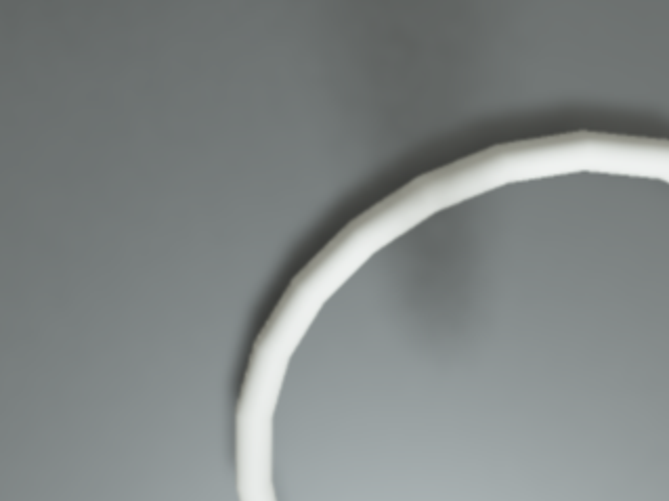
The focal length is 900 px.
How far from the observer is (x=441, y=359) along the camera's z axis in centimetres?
17.1

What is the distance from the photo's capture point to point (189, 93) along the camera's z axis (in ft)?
0.52

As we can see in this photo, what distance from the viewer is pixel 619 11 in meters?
0.16

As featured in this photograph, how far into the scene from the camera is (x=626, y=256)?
0.17 metres

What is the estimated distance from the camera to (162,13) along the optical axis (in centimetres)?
15.7

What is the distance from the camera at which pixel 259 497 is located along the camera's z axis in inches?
6.52

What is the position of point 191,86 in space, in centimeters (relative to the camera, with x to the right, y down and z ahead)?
(-2.6, -3.0, 15.9)

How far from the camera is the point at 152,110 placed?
16.0 cm

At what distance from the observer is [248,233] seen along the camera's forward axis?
0.540 ft

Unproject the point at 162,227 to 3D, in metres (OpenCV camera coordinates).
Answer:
(-0.032, -0.004, 0.163)

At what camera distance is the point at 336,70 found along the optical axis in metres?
0.16

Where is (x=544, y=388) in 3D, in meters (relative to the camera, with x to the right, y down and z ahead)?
(0.039, 0.026, 0.173)
